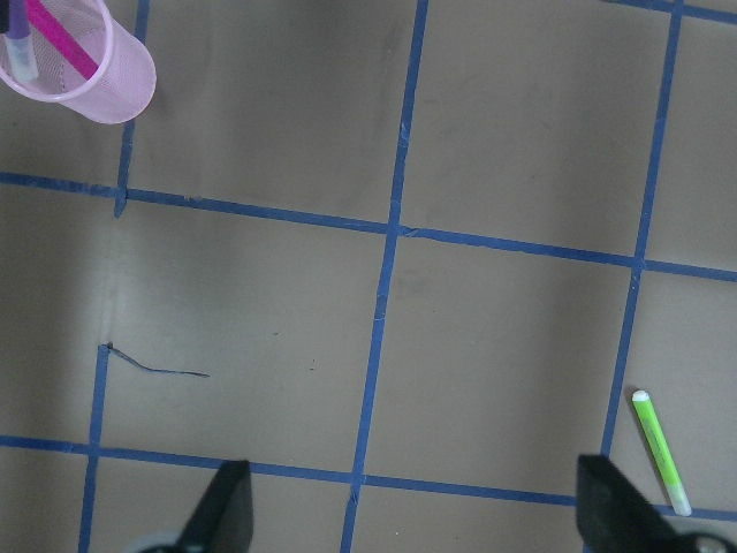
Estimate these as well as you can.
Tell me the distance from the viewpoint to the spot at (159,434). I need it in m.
0.499 m, roughly.
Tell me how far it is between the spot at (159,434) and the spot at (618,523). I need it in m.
I get 0.465 m.
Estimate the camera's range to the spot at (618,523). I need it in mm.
The camera is 120 mm from the spot at (618,523).
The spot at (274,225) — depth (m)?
0.490 m.
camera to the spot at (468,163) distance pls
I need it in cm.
The depth is 49.6 cm.
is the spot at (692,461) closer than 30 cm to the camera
No.
